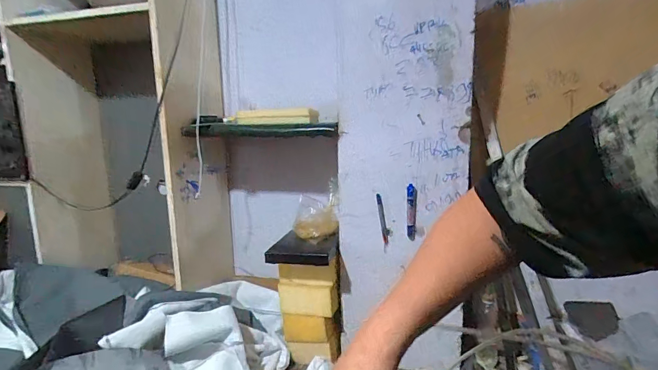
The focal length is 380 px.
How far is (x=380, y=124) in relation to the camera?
0.921m

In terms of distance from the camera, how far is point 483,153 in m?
0.975

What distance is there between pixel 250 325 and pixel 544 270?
0.866 meters

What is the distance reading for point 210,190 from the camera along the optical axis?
4.062 ft

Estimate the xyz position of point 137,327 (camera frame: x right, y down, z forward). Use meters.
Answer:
(-0.450, 0.336, 0.887)

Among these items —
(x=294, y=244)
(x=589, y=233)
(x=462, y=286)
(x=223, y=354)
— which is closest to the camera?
(x=589, y=233)

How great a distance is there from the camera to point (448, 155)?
2.953 feet

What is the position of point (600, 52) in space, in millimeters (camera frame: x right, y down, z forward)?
(661, -322, 917)

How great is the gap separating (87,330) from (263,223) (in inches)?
22.35

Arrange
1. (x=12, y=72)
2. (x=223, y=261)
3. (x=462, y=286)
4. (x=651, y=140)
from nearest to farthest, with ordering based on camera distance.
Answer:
(x=651, y=140) < (x=462, y=286) < (x=12, y=72) < (x=223, y=261)

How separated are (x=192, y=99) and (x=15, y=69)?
0.599 m

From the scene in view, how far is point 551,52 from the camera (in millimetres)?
938

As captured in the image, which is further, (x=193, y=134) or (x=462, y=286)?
(x=193, y=134)

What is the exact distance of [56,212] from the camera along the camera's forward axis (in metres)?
1.347

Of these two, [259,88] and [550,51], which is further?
[259,88]

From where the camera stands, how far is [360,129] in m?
0.933

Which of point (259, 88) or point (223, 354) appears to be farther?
point (259, 88)

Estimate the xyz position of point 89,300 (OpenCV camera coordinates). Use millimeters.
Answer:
(-652, 315, 1028)

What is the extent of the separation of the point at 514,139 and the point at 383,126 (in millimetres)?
352

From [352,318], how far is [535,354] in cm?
48.4

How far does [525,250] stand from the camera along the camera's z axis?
15.51 inches

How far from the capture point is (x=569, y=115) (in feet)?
3.123

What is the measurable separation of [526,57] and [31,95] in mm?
1424
